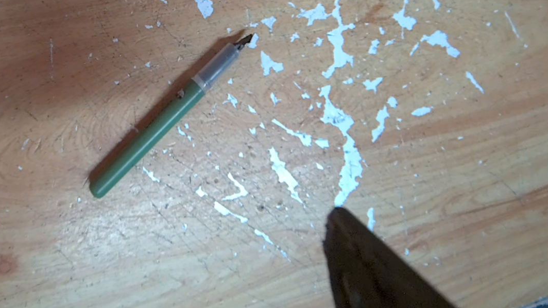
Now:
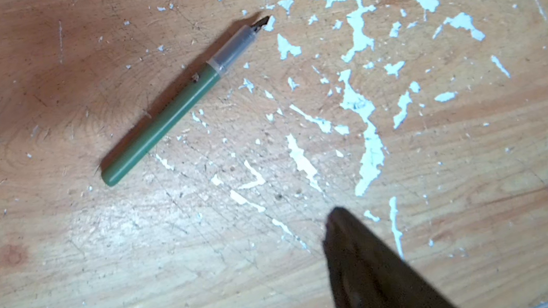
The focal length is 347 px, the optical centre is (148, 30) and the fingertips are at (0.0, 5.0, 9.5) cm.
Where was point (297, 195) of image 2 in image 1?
[278, 206]
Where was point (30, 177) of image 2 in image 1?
[20, 189]
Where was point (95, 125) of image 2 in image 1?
[83, 138]
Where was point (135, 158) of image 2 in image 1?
[123, 171]
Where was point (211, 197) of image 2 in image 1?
[195, 208]
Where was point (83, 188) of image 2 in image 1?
[72, 199]
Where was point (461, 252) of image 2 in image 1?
[436, 261]
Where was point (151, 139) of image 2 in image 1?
[138, 153]
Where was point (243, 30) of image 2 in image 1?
[227, 47]
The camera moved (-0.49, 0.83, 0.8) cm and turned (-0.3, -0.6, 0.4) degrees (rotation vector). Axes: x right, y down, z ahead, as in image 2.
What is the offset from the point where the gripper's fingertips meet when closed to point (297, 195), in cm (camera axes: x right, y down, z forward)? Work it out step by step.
Same point in image 1: (278, 206)
Lens distortion: small
With the camera's turn undone = (278, 206) rotated by (0.3, 0.6, -0.4) degrees = (283, 203)
Shift in x = 283 - 297 = -14 px
Pixels from centre = 283 - 148 = 135 px
Depth = (focal length * move right - pixels from centre * move ahead) / shift = (347 * (-0.49) - 135 * 0.8) / (-14) = (-170.03 - 108) / (-14) = -278.03 / (-14) = 19.9 cm
Right of the camera: about 8.5 cm
Down from the camera: about 8.9 cm
Offset = (right, down, depth) - fingertips = (8.5, 8.9, 19.9) - (0.0, 5.0, 9.5) = (8.5, 3.9, 10.4) cm
Between the fingers? no
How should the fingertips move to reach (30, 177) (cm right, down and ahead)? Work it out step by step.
Same point in image 1: (20, 189)
Lens distortion: small, but non-square pixels can throw off triangulation
Depth: about 18.0 cm
Right of the camera: about -6.2 cm
Down from the camera: about 7.2 cm
Offset = (right, down, depth) - fingertips = (-6.2, 7.2, 18.0) - (0.0, 5.0, 9.5) = (-6.2, 2.2, 8.5) cm
Between the fingers? no
